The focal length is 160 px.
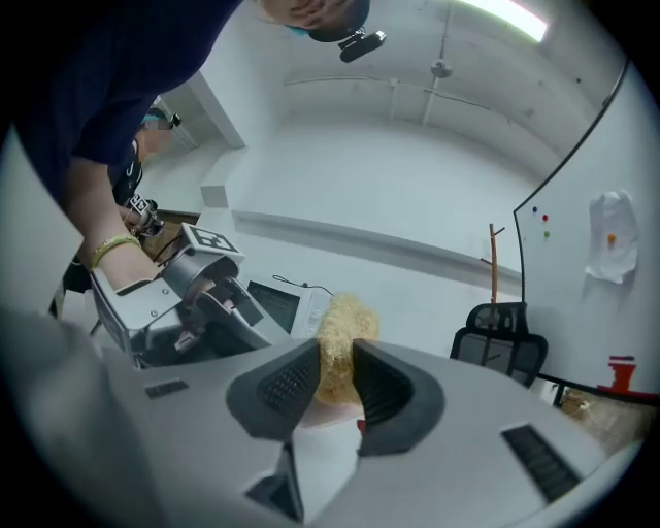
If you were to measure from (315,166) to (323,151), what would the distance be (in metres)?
0.226

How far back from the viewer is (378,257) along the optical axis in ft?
3.618

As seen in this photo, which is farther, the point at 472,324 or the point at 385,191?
the point at 385,191

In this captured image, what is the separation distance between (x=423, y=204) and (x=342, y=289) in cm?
86.1

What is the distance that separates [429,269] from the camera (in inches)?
40.66

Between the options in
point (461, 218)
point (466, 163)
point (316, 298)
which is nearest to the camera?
point (316, 298)

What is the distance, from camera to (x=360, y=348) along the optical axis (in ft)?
0.318

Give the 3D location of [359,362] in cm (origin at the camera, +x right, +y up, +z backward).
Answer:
(1.7, -6.9, -9.6)

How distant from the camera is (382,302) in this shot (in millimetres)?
1017

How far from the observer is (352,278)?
1085 mm

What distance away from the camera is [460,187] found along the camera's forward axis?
1.026 m

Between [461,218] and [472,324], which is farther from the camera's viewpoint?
[461,218]

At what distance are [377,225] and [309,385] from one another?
3.388 ft

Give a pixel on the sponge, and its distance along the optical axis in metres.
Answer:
(338, 347), 0.103 metres

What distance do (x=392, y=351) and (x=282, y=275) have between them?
1158 millimetres

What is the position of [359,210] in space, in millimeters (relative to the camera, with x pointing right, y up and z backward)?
(172, 371, -1060)

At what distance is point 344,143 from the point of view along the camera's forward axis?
50.34 inches

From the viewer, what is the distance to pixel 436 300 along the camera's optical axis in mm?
971
